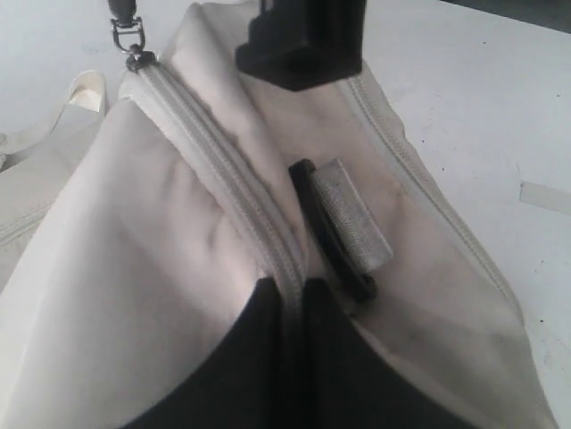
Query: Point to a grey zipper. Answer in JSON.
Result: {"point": [214, 170]}
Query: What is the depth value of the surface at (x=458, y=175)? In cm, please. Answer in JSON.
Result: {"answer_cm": 35.7}
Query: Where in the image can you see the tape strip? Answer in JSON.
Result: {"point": [543, 197]}
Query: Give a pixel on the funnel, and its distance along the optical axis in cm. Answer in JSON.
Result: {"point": null, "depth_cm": null}
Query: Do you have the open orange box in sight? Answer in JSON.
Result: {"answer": false}
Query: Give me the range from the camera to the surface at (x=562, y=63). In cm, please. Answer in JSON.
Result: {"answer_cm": 42.8}
